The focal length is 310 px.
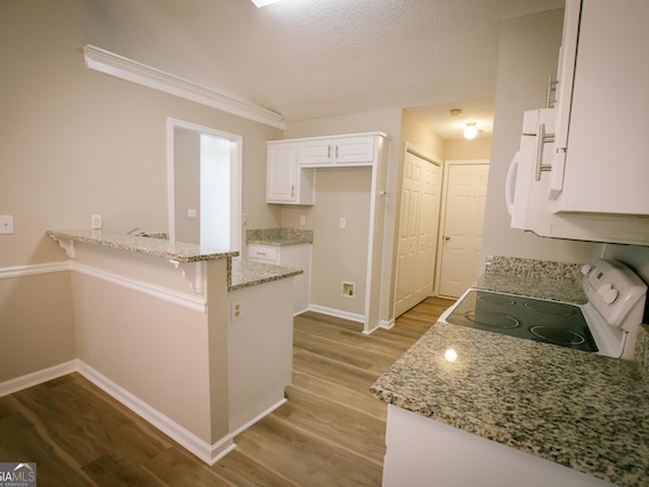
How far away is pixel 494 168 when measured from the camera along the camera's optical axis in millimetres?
2096

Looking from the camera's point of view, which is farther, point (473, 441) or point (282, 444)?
point (282, 444)

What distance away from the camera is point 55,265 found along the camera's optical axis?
239 centimetres

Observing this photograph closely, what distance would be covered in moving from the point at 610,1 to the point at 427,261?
14.2 feet

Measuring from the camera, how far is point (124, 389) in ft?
6.97

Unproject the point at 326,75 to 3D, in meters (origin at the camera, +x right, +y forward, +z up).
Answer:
(0.02, 3.03, 1.61)

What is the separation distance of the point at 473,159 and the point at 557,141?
174 inches

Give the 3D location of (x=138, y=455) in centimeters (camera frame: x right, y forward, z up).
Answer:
(-99, 170, -114)

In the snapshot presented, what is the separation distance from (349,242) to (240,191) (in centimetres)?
144

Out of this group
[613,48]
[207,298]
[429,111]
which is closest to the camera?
[613,48]

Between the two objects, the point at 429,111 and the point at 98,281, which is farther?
the point at 429,111

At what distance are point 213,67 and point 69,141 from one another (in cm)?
158

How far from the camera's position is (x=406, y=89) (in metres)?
2.99

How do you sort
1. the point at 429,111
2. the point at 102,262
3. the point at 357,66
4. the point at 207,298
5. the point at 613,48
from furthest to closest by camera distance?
the point at 429,111 → the point at 357,66 → the point at 102,262 → the point at 207,298 → the point at 613,48

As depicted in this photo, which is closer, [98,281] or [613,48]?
[613,48]

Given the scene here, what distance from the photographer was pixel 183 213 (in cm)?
428

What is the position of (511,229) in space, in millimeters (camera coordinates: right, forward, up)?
(1234, 2056, 89)

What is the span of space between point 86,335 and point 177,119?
6.60ft

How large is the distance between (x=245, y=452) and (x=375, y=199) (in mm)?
2468

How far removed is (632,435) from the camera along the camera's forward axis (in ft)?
2.04

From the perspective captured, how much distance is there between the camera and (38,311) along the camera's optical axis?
2.34 metres

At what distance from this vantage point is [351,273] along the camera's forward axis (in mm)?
3847

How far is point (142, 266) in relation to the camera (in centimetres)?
188
